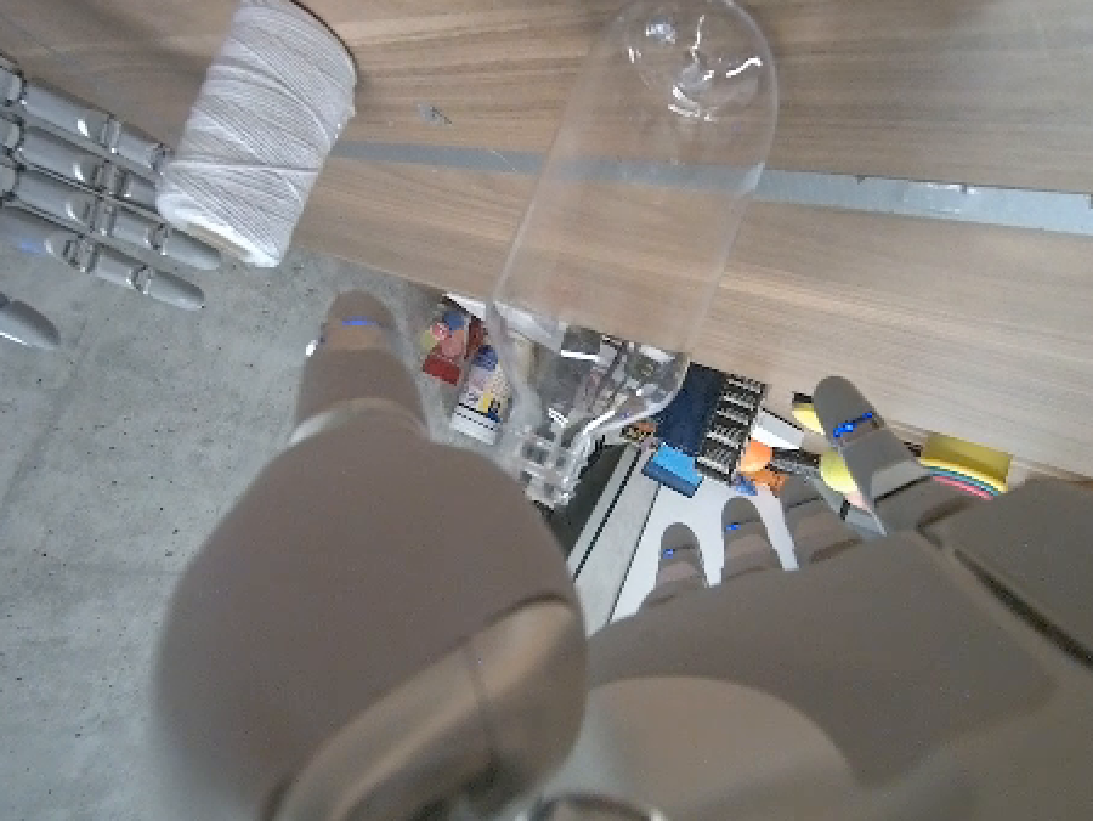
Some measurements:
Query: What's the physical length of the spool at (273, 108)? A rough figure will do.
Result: 10 cm.
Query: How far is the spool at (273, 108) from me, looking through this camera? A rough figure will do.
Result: 23 cm.
